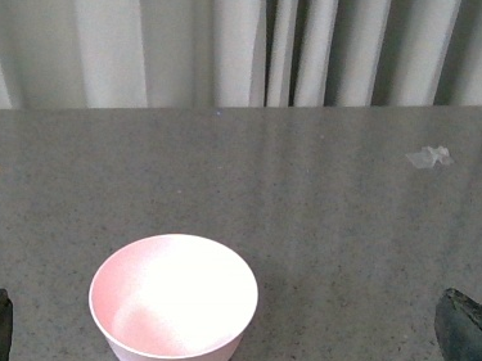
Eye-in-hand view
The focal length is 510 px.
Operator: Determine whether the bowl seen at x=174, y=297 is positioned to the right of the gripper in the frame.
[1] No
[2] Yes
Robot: 1
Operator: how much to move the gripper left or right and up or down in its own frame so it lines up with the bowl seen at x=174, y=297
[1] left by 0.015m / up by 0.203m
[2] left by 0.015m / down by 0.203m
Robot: 2
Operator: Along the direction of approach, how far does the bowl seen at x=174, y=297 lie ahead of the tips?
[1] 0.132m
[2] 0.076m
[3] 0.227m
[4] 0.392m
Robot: 3
